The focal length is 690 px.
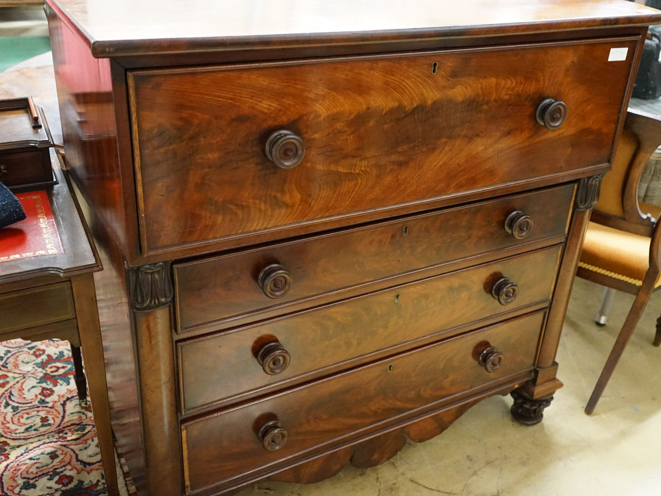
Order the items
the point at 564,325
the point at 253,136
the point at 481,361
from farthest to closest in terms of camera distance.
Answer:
the point at 564,325 > the point at 481,361 > the point at 253,136

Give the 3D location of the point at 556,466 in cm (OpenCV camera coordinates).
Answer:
(60, 58, 179)

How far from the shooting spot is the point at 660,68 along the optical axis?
2080 millimetres

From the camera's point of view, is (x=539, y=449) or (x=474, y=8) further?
(x=539, y=449)

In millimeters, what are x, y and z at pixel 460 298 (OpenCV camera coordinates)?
(294, 114, 1530)

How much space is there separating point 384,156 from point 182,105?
0.37 metres

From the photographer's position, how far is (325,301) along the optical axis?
4.39 ft

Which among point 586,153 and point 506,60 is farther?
point 586,153

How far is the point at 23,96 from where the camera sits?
194 cm

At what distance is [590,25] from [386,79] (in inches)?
16.4

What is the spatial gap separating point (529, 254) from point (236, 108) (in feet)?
2.73

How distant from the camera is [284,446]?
58.5 inches

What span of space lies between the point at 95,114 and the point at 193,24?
22 centimetres

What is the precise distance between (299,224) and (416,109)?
282 millimetres

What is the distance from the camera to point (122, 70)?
0.93m

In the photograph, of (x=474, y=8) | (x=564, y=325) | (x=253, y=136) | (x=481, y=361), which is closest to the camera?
(x=253, y=136)

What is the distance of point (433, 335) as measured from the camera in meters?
1.55

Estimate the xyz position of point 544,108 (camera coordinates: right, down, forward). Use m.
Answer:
(0.41, -0.27, 1.28)

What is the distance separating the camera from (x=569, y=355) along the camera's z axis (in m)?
2.22

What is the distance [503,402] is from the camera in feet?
6.58

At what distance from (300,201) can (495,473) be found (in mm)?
1027

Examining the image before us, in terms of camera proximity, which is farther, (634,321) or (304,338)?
(634,321)

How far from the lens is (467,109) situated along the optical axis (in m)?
1.22
